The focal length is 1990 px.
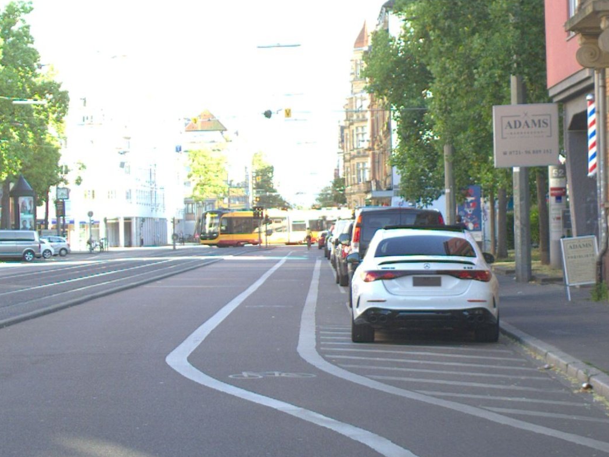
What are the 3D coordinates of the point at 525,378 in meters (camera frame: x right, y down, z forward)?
(2.28, 1.53, 20.58)

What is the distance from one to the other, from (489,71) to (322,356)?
2790 cm

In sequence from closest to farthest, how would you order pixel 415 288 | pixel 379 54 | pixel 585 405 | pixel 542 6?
pixel 585 405 → pixel 415 288 → pixel 542 6 → pixel 379 54

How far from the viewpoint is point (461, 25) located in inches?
1951

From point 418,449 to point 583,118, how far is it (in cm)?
2721

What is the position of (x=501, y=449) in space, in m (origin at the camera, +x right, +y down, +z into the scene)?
(1.42, 1.58, 14.32)

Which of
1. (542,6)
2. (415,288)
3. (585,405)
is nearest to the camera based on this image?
(585,405)

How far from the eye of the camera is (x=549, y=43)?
46948 millimetres

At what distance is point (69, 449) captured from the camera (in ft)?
45.5

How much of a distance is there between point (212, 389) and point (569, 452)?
5488 millimetres

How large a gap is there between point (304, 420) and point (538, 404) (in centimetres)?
264

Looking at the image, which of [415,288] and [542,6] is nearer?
[415,288]

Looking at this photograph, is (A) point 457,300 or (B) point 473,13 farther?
(B) point 473,13

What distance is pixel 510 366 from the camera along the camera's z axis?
2228 centimetres

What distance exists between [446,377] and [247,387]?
2.31 m

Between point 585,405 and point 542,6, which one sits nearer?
point 585,405

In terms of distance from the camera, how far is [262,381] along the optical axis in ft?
66.6

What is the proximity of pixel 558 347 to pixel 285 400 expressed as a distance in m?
6.78

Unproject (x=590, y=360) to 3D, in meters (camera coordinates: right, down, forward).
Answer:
(3.09, 1.41, 21.59)

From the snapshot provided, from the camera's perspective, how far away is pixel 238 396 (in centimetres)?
1837

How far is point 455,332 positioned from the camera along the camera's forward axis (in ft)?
83.9

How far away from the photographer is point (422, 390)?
19.2m

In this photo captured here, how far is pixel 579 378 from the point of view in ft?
67.7
